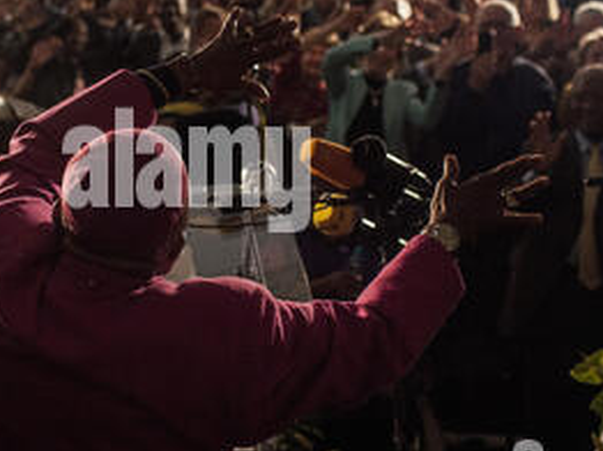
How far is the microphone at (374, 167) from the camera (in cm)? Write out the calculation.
Edge pixels: (310, 173), (424, 172)
Actual size across the line of sight ≈ 20.5 cm
Apparent size = √((424 − 310)² + (173 − 172)²) = 114 px
Focal length ≈ 910 px
Distance = focal length × actual size ÷ apparent size = 910 × 20.5 ÷ 114 = 163.6 cm
